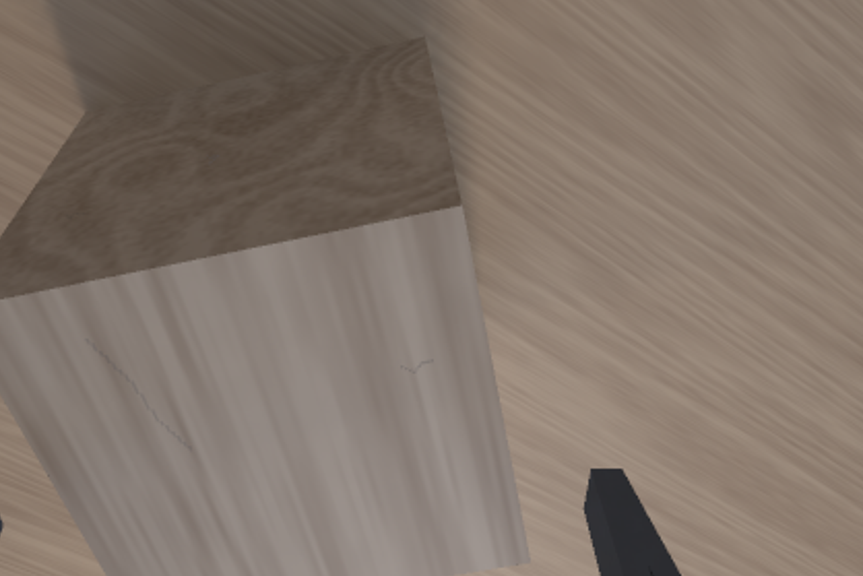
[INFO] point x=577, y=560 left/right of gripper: Right.
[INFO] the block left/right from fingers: 0.003 m left.
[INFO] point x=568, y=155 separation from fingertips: 0.077 m.
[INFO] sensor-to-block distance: 0.100 m.
